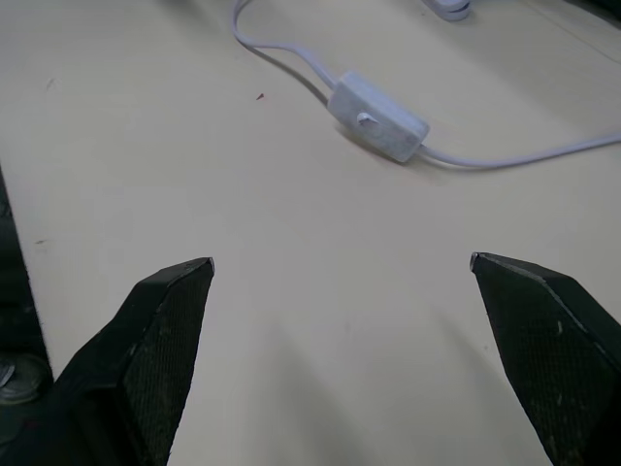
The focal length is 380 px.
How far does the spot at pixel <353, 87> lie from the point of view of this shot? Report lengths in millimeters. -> about 214 mm
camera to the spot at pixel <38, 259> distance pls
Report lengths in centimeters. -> about 19.9 cm
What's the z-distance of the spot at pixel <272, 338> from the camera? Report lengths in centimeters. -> about 15.9 cm
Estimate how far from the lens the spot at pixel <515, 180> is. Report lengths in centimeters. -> about 21.9 cm
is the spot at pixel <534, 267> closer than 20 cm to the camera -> yes
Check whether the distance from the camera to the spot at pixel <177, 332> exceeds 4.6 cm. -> yes
